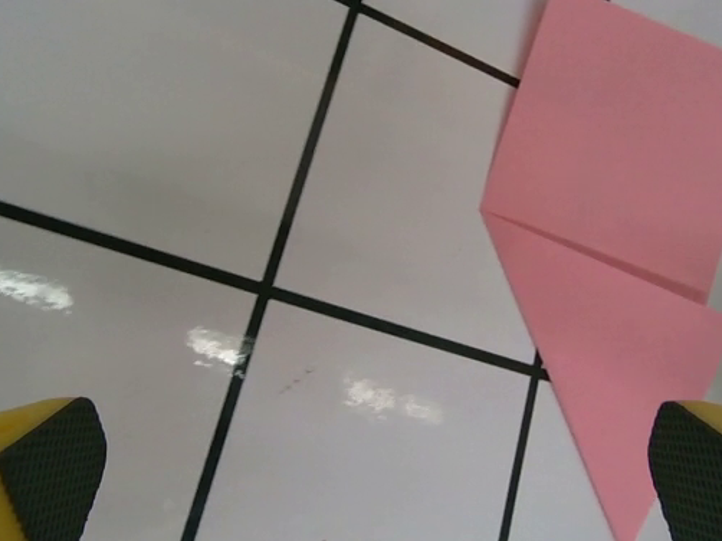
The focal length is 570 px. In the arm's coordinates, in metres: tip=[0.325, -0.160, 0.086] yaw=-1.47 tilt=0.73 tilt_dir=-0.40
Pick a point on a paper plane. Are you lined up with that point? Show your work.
Paper plane: pixel (616, 202)
Where the gripper would land if it went straight down: (268, 377)
Gap right in the picture ~ 0.135 m
Gap up in the picture ~ 0.062 m
Picture right, in the arm's axes = (cos(yaw), sin(yaw)) = (cos(-1.47), sin(-1.47)) = (0.101, -0.995)
Picture up, in the arm's axes = (-sin(yaw), cos(yaw)) = (0.995, 0.101)
Move = gap right * picture right + gap up * picture up = 0.135 * (0.101, -0.995) + 0.062 * (0.995, 0.101) = (0.075, -0.128) m
New position = tip + move = (0.325, -0.160) + (0.075, -0.128) = (0.400, -0.288) m
Distance to move = sqrt(0.075**2 + (-0.128)**2) = 0.148 m
Lined up (within 0.02 m)? 0.148 >= 0.02, so no
